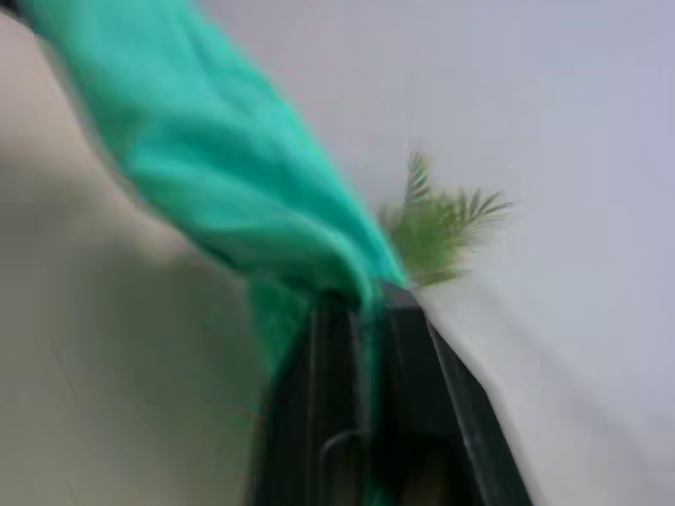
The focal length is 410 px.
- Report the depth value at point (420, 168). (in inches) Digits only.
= 23.9
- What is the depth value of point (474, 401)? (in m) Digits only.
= 0.064
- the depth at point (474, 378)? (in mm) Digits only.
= 70
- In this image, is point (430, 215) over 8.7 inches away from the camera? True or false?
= true
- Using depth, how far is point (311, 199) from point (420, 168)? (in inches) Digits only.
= 20.7
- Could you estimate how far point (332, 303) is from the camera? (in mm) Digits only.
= 76
